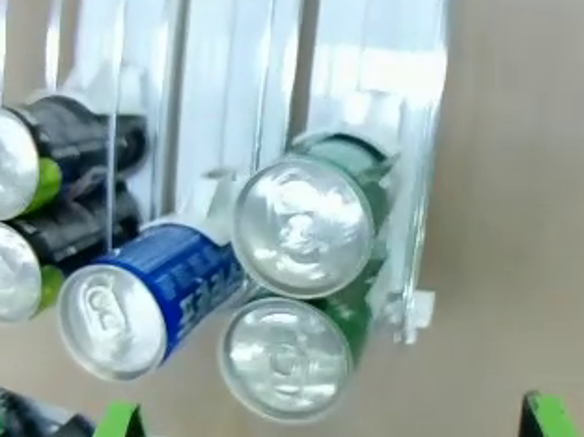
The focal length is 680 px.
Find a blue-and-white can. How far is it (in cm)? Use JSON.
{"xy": [135, 303], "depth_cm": 25.7}
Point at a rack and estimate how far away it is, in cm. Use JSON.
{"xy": [256, 12], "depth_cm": 36.5}
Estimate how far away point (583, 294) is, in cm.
36.6
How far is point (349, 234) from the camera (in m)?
0.236
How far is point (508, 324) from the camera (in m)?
0.377
